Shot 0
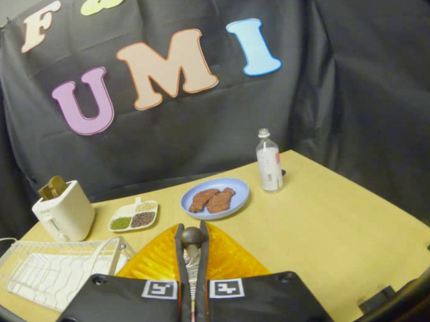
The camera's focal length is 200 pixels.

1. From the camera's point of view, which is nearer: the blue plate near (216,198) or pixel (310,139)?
The blue plate near (216,198) is in front.
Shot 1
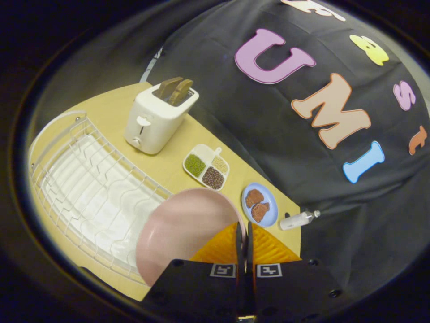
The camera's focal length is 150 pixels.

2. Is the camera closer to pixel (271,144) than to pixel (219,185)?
No
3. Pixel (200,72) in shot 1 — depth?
Roughly 24.1 inches.
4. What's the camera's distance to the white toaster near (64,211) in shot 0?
It's about 17.8 inches away.
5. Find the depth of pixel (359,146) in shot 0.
I'd estimate 30.8 inches.
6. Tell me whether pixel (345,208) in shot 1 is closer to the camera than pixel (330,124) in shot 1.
No
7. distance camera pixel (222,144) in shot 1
I'd estimate 26.0 inches.
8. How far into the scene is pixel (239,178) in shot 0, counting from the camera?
I'd say 24.8 inches.
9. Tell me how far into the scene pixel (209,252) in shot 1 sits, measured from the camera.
Close to 3.4 inches.
